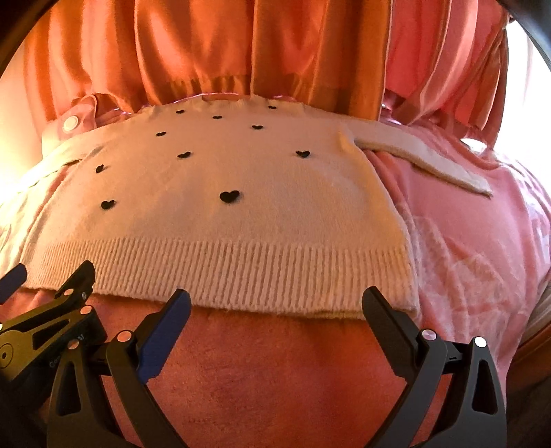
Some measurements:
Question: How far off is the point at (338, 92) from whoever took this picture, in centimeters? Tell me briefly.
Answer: Estimated at 42.2 cm.

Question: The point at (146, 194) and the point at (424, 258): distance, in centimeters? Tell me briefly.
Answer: Around 32.3 cm.

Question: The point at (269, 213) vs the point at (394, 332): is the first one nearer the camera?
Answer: No

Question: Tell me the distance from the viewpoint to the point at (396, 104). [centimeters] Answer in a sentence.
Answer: It's roughly 48.1 cm from the lens.

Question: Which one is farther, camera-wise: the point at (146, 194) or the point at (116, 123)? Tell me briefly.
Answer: The point at (116, 123).

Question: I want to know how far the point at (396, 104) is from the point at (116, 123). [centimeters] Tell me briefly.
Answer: Looks like 79.6 cm.

